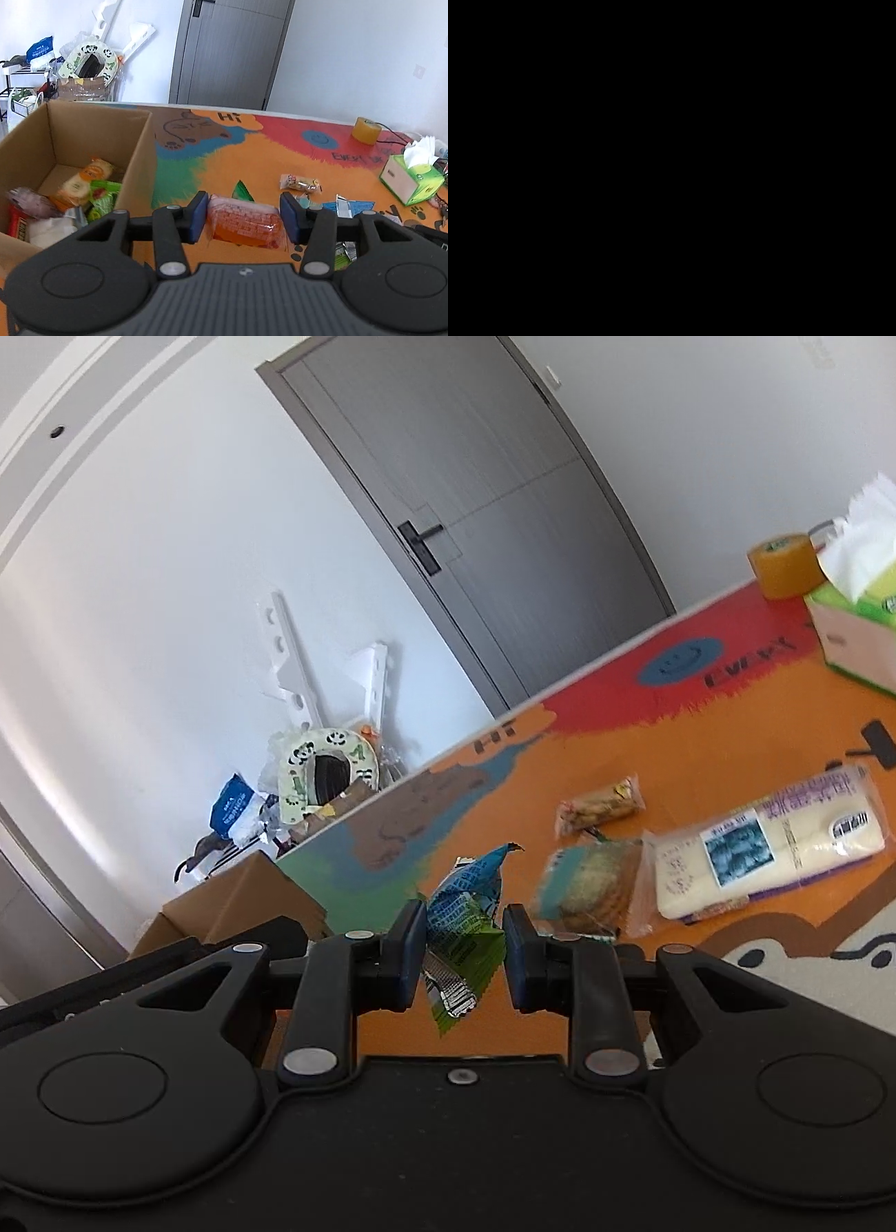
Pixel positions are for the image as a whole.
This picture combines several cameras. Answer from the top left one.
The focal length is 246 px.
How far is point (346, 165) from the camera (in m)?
0.462
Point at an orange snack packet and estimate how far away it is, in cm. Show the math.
Location: (245, 221)
Opposite edges: (242, 245), (251, 201)
Size in the image = √((251 − 242)² + (245 − 201)²) = 45 px
Physical size ≈ 2.4 cm
Distance from the camera = focal length × physical size ÷ size in the image = 246 × 2.4 ÷ 45 = 13.1 cm
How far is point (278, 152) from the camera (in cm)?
44.8
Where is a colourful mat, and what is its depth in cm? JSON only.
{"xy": [274, 149], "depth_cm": 45.5}
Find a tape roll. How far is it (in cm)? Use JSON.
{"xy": [366, 130], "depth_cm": 58.2}
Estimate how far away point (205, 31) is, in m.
1.672
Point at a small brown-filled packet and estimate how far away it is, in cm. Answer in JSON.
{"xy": [299, 181], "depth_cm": 35.2}
